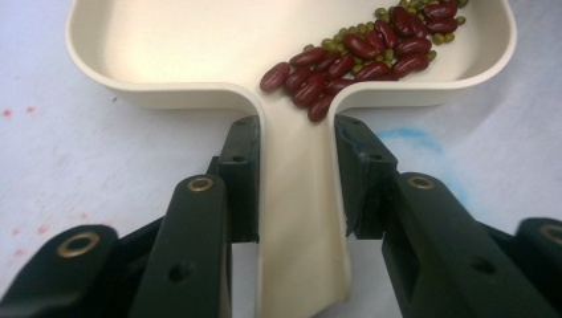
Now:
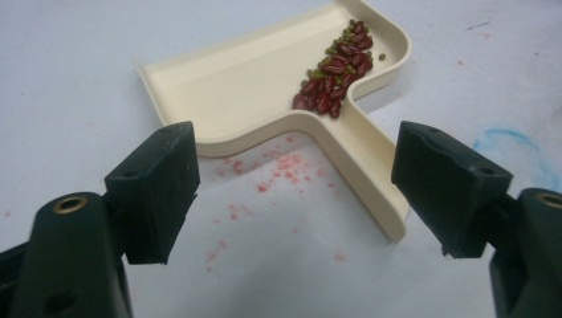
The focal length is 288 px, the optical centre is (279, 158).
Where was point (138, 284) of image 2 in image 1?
out of view
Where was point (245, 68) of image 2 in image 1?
[28, 121]
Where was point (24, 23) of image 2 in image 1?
out of view
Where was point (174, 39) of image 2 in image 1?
out of view
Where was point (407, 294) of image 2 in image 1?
out of view
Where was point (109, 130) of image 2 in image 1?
out of view
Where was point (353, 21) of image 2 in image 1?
out of view
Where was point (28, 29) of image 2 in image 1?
out of view
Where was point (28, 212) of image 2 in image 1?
out of view
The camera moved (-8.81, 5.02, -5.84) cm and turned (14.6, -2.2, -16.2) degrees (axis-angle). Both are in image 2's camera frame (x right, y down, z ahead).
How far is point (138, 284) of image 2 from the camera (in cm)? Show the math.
Same point in image 1: out of view, so can't triangulate
Depth ≈ 13.0 cm
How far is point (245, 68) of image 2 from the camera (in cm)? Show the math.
Same point in image 1: (28, 121)
Lens distortion: small
Without the rotation = (28, 121) rotated by (-14.6, 2.2, 16.2) degrees = (62, 130)
Shift in x = 62 − 245 = -183 px
Pixels from centre = 62 − 279 = -217 px
Depth = (focal length × move right − pixels from centre × move ahead) ÷ shift = (288 × (-8.81) − (-217) × (-5.84)) ÷ (-183) = (-2537.28 − 1267.28) ÷ (-183) = -3804.56 ÷ (-183) = 20.8 cm
